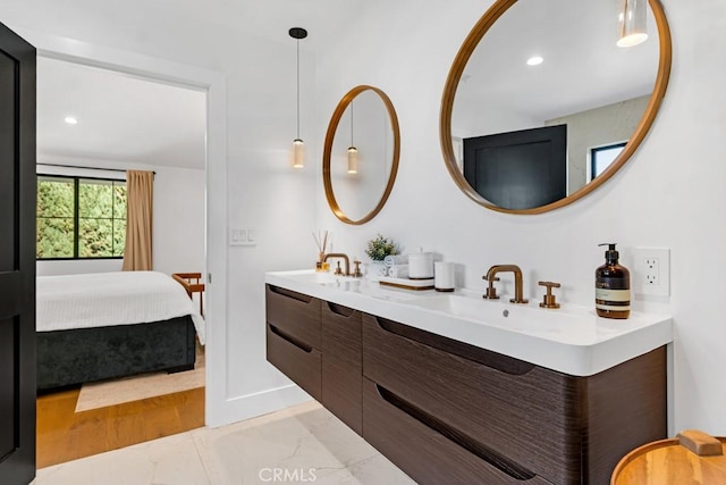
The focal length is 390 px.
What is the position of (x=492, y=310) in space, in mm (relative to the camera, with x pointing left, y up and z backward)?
(-457, -239, -1372)

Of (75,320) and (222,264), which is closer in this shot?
(222,264)

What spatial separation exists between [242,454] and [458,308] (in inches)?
56.8

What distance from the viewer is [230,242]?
2.45 m

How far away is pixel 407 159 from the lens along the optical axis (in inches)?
77.8

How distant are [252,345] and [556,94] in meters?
2.17

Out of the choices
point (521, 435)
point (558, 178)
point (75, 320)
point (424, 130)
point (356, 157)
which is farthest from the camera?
point (75, 320)

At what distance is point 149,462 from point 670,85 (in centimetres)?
265

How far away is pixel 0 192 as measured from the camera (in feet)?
5.48

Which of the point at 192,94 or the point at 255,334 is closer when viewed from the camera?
the point at 255,334

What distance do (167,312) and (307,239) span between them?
152 centimetres

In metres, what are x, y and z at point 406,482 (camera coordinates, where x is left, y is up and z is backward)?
(-0.20, -1.11, -1.82)

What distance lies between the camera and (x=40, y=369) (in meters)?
2.90

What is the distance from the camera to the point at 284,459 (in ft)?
6.57

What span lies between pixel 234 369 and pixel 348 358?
123cm

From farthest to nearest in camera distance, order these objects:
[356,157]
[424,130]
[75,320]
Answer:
[75,320] → [356,157] → [424,130]

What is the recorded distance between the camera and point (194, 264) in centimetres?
666

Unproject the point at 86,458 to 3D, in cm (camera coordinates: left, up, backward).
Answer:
(145, -113, -205)

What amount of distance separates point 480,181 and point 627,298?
2.33ft

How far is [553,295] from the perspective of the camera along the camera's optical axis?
1.27 meters

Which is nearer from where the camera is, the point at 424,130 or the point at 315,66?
the point at 424,130

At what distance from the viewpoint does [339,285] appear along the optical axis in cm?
175

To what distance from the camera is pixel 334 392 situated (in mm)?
1645
